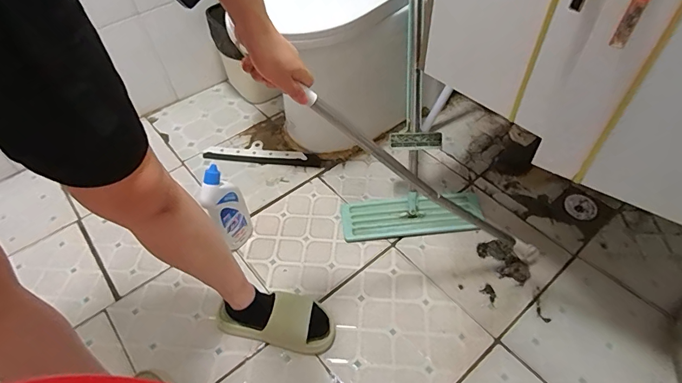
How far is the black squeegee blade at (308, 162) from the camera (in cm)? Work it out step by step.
Edge pixels: (202, 153), (321, 161)
Actual size ≈ 33.8 cm
Size in pixels = sqrt((321 - 202)^2 + (161 - 153)^2) = 119 px
Focal length ≈ 400 px
Distance = focal length * actual size / size in pixels = 400 * 33.8 / 119 = 113.6 cm
